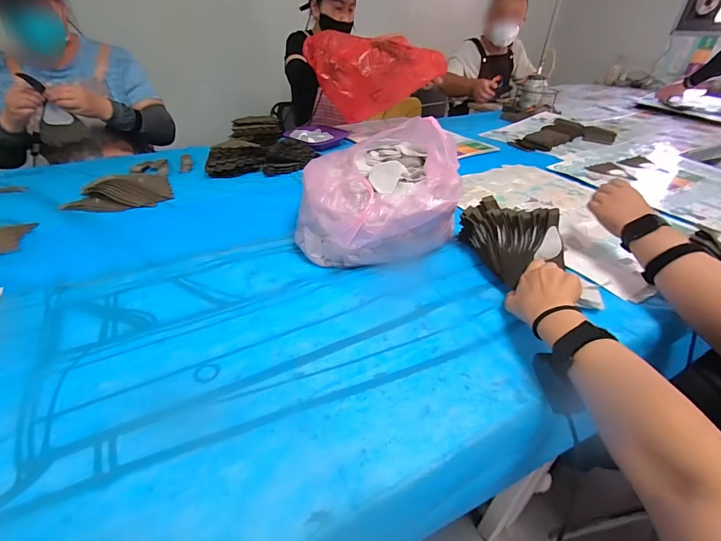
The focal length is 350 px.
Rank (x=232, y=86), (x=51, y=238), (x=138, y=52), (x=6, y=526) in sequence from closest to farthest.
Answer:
(x=6, y=526), (x=51, y=238), (x=138, y=52), (x=232, y=86)

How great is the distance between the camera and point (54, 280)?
608 millimetres

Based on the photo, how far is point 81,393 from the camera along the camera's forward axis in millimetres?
423

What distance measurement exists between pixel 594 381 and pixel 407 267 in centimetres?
33.7

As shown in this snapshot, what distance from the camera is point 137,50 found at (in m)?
1.264

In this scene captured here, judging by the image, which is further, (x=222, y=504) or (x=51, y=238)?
(x=51, y=238)

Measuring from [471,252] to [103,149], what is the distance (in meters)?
1.347

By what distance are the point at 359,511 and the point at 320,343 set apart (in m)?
0.209

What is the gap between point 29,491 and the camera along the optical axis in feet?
1.091

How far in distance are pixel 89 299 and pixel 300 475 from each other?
1.525ft

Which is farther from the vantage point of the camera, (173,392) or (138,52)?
(138,52)

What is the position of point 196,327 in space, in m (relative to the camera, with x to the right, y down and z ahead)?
(-0.240, 0.083, 0.515)

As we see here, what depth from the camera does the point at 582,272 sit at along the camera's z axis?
60.7cm

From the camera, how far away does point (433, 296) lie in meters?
0.556

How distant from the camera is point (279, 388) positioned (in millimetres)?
425

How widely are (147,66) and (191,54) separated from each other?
0.169 meters

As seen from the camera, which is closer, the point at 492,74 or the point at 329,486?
the point at 329,486

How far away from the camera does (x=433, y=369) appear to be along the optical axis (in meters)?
0.451

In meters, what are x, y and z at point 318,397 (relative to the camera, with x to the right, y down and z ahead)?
(-0.050, 0.149, 0.414)

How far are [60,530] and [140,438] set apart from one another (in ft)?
0.289

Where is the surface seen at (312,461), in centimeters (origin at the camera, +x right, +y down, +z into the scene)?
(-4.9, 19.3, 35.5)

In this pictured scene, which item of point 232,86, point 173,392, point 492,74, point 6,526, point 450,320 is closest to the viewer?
point 6,526

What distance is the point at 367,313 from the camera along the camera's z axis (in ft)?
1.752
